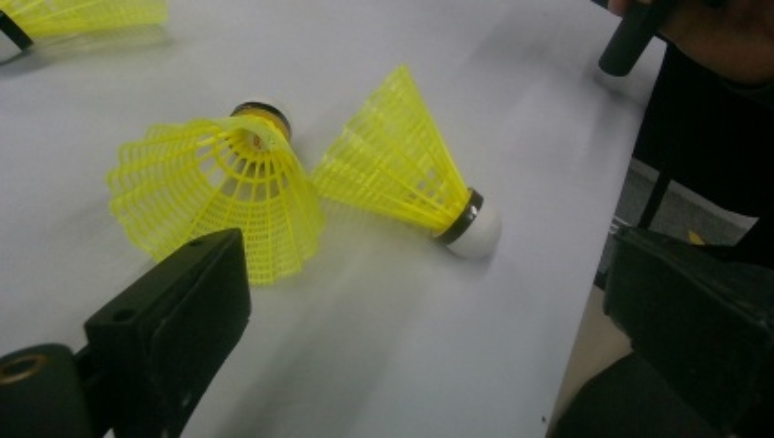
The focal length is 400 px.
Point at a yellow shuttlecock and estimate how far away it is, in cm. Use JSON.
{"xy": [210, 177], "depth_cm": 15.7}
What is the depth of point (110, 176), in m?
0.114
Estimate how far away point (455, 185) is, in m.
0.160
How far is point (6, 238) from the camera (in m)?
0.136
